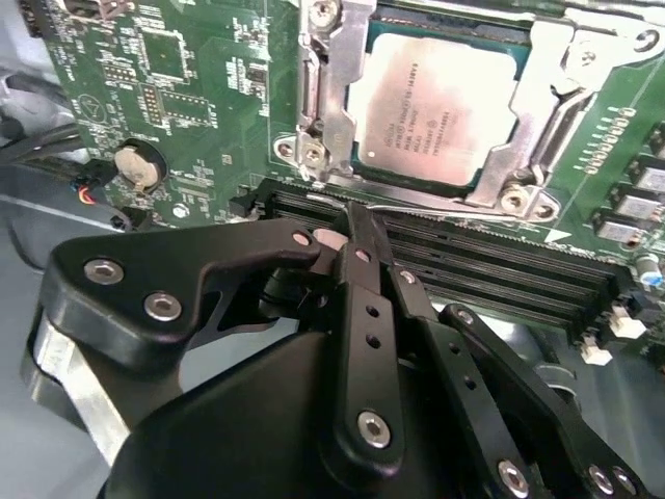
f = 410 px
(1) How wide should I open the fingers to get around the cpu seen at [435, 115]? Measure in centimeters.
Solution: Maybe 4.4 cm.
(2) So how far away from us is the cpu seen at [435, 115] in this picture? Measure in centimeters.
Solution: About 12.3 cm.
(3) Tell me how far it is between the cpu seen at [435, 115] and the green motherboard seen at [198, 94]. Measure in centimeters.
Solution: About 8.7 cm apart.
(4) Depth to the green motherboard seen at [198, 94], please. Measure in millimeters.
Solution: Depth: 151 mm.
